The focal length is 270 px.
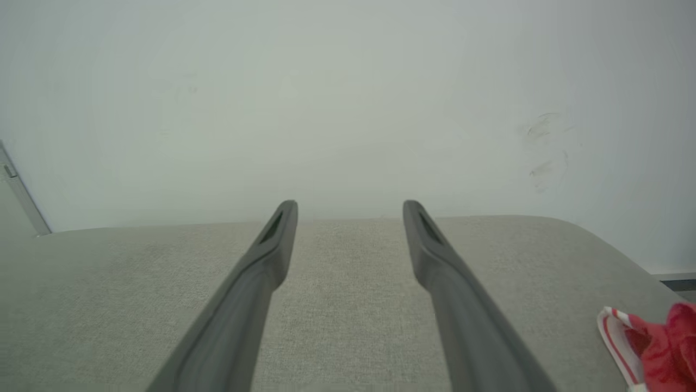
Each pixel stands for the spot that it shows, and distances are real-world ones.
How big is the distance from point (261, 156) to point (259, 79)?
166mm

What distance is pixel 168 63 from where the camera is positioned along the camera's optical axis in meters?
0.563

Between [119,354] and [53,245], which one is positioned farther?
[53,245]

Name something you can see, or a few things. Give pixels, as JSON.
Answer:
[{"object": "garment", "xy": [652, 348]}]

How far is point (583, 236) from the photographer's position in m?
0.399

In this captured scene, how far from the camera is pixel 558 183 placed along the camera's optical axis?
0.586 meters

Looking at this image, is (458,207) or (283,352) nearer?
(283,352)

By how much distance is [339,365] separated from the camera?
22.1 centimetres

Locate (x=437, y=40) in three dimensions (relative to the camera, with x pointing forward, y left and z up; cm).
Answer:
(50.2, -17.5, 29.4)

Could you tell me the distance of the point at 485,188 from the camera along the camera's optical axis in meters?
0.605

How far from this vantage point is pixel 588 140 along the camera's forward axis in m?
0.546

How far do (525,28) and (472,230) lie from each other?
396mm

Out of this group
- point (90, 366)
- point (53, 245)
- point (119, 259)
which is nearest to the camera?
point (90, 366)

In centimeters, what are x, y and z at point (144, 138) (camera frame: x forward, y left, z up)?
(63.6, 49.2, 13.5)

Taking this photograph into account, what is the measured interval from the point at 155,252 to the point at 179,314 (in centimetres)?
17.8

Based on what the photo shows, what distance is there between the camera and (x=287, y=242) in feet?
0.300

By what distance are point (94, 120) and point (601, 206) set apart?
1.234 m

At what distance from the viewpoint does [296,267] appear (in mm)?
348
